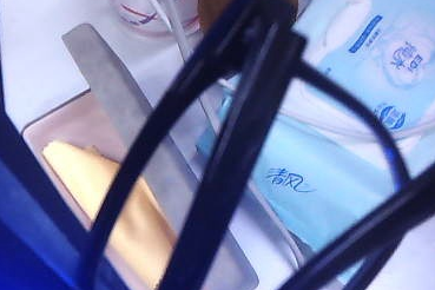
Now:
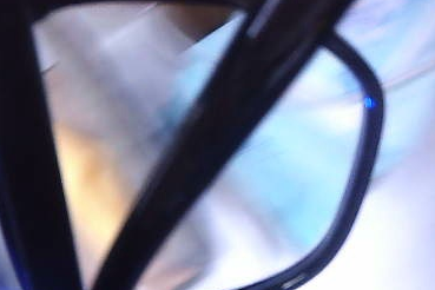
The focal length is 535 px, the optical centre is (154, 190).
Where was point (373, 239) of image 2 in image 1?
[399, 279]
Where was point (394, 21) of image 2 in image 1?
[425, 66]
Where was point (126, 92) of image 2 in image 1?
hidden
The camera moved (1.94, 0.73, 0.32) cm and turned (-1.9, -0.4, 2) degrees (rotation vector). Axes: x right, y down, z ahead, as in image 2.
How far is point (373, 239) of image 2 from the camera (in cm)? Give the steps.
In image 1: (399, 279)
Lens distortion: small
Without the rotation = (399, 279) rotated by (1.9, 0.4, -2) degrees = (405, 252)
Disparity in x = 405 − 373 = 32 px
Pixels from centre = 405 − 154 = 251 px
Depth = (focal length × move right − pixels from centre × move ahead) ÷ disparity = (535 × 1.94 − 251 × 0.32) ÷ 32 = (1037.9 − 80.32) ÷ 32 = 957.58 ÷ 32 = 29.9 cm
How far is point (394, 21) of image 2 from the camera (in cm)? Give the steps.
In image 1: (425, 66)
Lens distortion: small
Without the rotation = (425, 66) rotated by (1.9, 0.4, -2) degrees = (427, 37)
Disparity in x = 427 − 394 = 33 px
Pixels from centre = 427 − 154 = 273 px
Depth = (focal length × move right − pixels from centre × move ahead) ÷ disparity = (535 × 1.94 − 273 × 0.32) ÷ 33 = (1037.9 − 87.36) ÷ 33 = 950.54 ÷ 33 = 28.8 cm
